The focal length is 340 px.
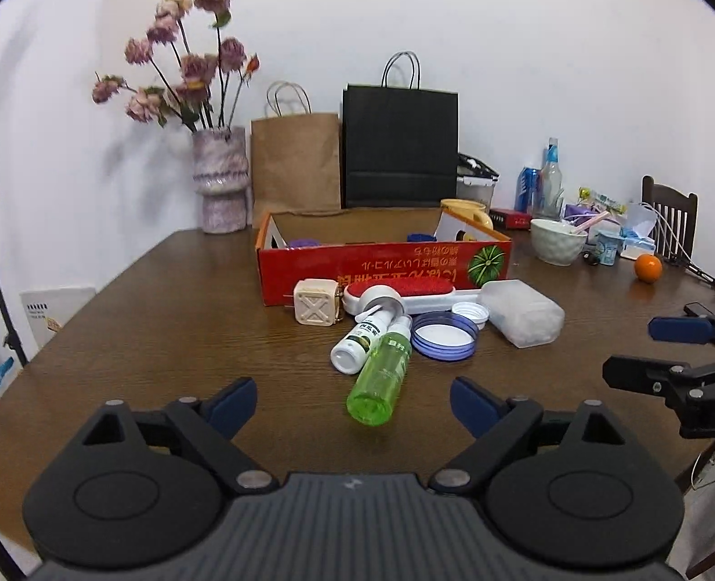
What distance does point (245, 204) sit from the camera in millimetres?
743

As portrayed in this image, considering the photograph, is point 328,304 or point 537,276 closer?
point 328,304

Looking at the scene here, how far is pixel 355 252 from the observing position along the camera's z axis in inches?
14.84

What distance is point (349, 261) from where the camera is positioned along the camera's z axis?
381 millimetres

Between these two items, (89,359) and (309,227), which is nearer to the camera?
(89,359)

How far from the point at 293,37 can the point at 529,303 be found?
77.1cm

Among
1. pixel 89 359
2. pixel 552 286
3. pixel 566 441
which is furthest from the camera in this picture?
pixel 552 286

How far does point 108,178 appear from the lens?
703 millimetres

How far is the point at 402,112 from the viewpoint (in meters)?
0.651

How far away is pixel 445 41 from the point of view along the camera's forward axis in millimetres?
674

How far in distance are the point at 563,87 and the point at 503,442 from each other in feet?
3.572

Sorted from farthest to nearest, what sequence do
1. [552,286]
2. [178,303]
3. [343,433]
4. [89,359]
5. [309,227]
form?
[309,227] → [552,286] → [178,303] → [89,359] → [343,433]

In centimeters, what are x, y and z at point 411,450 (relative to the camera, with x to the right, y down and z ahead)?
(3.6, 10.5, 20.4)

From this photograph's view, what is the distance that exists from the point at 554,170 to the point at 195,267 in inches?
35.96

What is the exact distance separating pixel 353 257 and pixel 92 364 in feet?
1.023

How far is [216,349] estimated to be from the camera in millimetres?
305

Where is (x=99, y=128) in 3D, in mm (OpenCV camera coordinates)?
(-701, -448, 640)

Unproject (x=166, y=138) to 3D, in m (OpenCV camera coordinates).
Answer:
(-0.481, -0.387, 0.695)

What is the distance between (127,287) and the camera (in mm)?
437

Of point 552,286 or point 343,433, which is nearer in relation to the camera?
point 343,433

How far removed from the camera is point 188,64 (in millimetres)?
461

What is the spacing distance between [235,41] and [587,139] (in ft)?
3.284

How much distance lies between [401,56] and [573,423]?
2.849ft
